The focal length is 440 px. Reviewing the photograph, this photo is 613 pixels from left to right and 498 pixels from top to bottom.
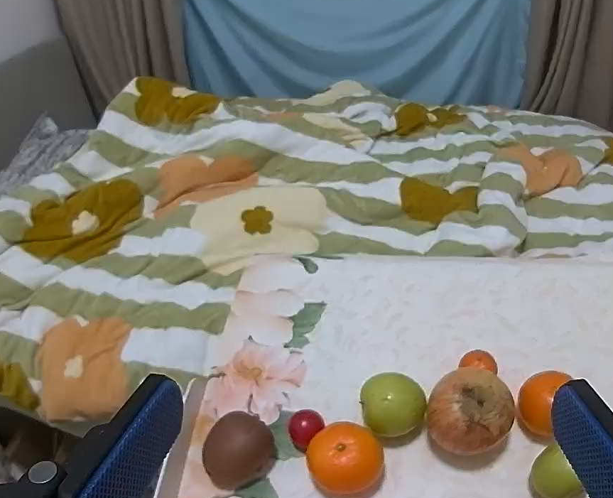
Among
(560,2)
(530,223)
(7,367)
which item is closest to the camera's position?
(7,367)

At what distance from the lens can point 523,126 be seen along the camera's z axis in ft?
3.958

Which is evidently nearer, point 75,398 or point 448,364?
point 448,364

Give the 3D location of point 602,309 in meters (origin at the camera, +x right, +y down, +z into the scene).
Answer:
(0.335, 0.069, 0.413)

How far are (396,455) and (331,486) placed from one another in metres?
0.068

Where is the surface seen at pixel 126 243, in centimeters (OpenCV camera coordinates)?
(-40.9, -1.4, 93.3)

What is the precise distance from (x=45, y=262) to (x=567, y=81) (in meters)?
1.683

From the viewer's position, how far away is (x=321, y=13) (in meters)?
1.449

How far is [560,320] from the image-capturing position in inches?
16.24

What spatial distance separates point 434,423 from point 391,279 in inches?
8.40

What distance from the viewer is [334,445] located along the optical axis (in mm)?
300

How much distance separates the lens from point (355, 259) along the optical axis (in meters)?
0.527

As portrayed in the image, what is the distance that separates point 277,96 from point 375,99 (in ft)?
1.625

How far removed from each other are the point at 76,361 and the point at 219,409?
45.1 cm

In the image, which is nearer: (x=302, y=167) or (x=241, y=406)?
(x=241, y=406)

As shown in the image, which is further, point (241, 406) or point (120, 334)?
point (120, 334)

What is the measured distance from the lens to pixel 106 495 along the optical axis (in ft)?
0.234

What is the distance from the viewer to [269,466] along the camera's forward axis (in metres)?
0.332

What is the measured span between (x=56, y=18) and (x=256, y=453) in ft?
5.649

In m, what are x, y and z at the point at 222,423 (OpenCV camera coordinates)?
(-0.071, 0.140, 0.330)

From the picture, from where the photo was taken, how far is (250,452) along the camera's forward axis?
314 millimetres

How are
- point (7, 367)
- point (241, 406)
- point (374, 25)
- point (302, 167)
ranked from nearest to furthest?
point (241, 406) → point (7, 367) → point (302, 167) → point (374, 25)

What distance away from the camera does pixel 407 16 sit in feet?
4.626
